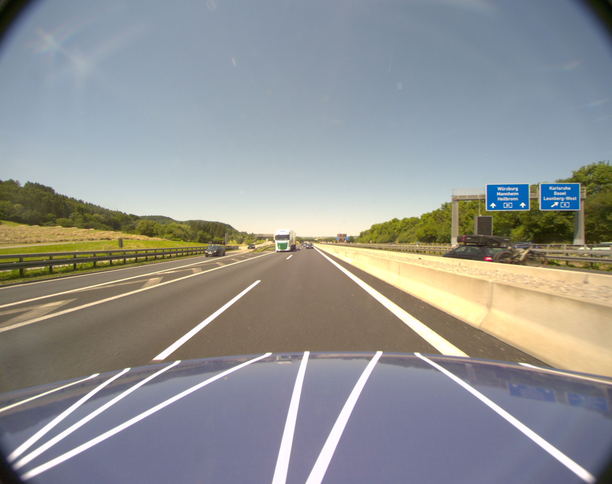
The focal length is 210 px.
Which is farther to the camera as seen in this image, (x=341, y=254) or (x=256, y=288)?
(x=341, y=254)

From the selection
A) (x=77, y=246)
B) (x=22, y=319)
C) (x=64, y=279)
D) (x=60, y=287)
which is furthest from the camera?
(x=77, y=246)

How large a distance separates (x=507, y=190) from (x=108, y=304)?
39617 mm

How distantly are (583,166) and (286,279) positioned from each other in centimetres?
5228

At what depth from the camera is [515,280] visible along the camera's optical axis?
5.61m

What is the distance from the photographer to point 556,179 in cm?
4679

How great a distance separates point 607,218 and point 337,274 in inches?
1620

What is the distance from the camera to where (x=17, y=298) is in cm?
742

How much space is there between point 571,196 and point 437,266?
3593 cm

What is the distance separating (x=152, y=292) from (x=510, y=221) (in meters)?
57.9

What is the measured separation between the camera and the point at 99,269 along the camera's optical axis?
1526 cm

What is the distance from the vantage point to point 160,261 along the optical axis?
67.2 ft

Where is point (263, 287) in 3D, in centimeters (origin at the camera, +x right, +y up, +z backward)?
(-170, -164, -827)

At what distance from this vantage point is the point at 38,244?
34.5 m

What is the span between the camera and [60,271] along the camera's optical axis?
13.4 meters

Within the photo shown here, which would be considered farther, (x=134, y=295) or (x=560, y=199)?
(x=560, y=199)

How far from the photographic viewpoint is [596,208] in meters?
29.5

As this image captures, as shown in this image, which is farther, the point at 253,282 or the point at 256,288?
the point at 253,282

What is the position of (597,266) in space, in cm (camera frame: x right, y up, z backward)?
(877, -66, -648)

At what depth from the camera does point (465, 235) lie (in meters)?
55.6

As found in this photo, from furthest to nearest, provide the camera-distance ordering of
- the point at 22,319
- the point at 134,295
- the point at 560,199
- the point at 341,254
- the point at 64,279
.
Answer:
the point at 560,199
the point at 341,254
the point at 64,279
the point at 134,295
the point at 22,319

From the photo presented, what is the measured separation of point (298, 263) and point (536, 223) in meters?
44.5

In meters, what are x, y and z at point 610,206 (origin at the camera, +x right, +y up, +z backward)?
(39.32, 4.91, -27.85)
